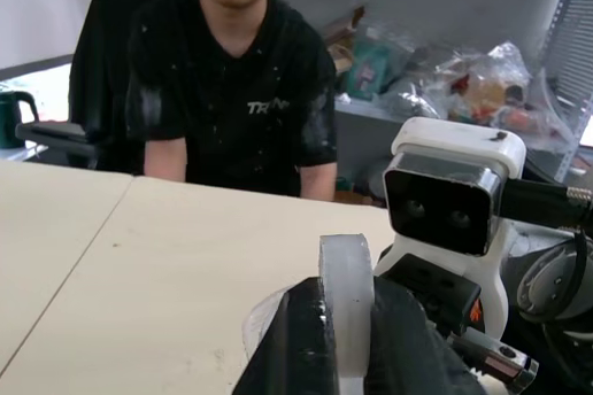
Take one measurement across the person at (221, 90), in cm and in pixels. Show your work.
Physical size: about 39.4 cm
Endpoints: (128, 90), (333, 90)
Apparent size = 333 - 128 = 205 px
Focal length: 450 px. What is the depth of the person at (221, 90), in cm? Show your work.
Depth = focal length * physical size / apparent size = 450 * 39.4 / 205 = 86.5 cm
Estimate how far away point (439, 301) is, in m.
0.18
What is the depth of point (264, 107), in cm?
86.9
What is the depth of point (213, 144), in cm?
88.7
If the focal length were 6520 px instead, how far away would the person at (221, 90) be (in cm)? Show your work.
Depth = focal length * physical size / apparent size = 6520 * 39.4 / 205 = 1253.1 cm
